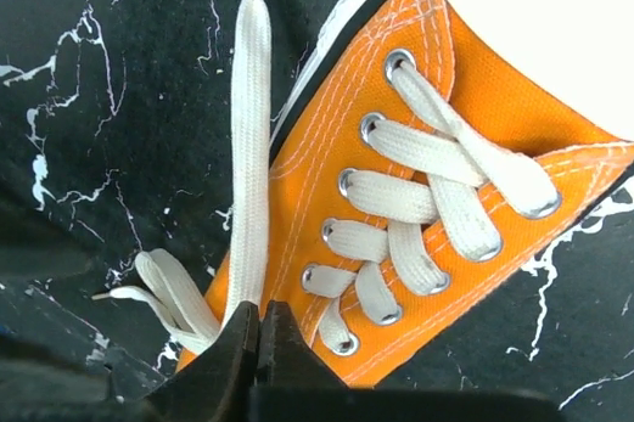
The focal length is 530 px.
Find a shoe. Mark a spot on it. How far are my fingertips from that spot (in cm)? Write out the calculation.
Where the fingertips would meet: at (262, 313), depth: about 14.9 cm
Shoe: at (506, 72), depth: about 11.4 cm
Ahead = object depth - fingertip depth = 11.4 - 14.9 = -3.5 cm
Right of the fingertips: about 5.5 cm
Down from the fingertips: about -5.6 cm
Total distance = sqrt(ahead^2 + right^2 + down^2) = sqrt((-3.5)^2 + 5.5^2 + (-5.6)^2) = 8.6 cm
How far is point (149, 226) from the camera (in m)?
0.246
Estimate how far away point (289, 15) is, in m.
0.169
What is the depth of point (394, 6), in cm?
12.4
